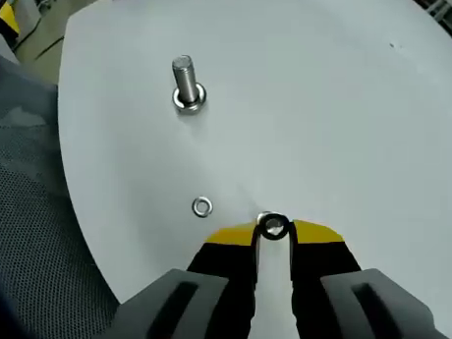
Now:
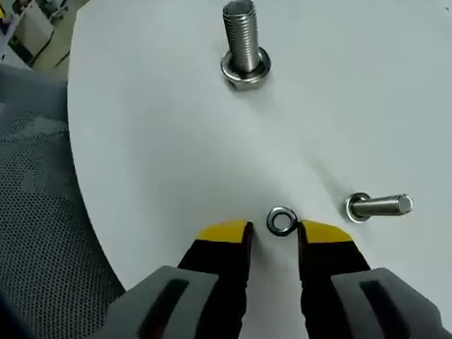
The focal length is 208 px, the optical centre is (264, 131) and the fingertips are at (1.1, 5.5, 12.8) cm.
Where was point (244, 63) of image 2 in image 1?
[187, 96]
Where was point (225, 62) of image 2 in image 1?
[175, 93]
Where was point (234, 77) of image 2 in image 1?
[180, 105]
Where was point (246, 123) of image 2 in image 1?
[186, 142]
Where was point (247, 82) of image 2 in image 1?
[189, 109]
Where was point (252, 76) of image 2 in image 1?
[193, 104]
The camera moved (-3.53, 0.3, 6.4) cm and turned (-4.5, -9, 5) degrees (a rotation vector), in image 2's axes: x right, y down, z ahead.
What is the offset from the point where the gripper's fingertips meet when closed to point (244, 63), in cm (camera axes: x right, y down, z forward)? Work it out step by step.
In image 1: (187, 96)
Lens distortion: too large to triangulate
Depth by eye ~ 14.0 cm
Right of the camera ~ -1.5 cm
Down from the camera ~ -4.8 cm
Offset = (right, down, depth) - fingertips = (-1.5, -4.8, 14.0) - (1.1, 5.5, 12.8) = (-2.6, -10.3, 1.2) cm
Is that point where the fingertips would close? no
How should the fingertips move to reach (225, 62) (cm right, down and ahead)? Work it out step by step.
In image 1: (175, 93)
Lens distortion: small
Without the rotation = (175, 93) rotated by (4.5, 9, -5) degrees = (207, 85)
Disparity in y = 85 - 62 = 23 px
Pixels from centre = 85 - 131 = -46 px
Depth = (focal length * move down - pixels from centre * move ahead) / disparity = (208 * 0.3 - (-46) * 6.4) / 23 = (62.4 - (-294.4)) / 23 = 356.8 / 23 = 15.5 cm
Right of the camera ~ -3.1 cm
Down from the camera ~ -5.4 cm
Offset = (right, down, depth) - fingertips = (-3.1, -5.4, 15.5) - (1.1, 5.5, 12.8) = (-4.2, -10.9, 2.7) cm
Is that point where the fingertips would close? no
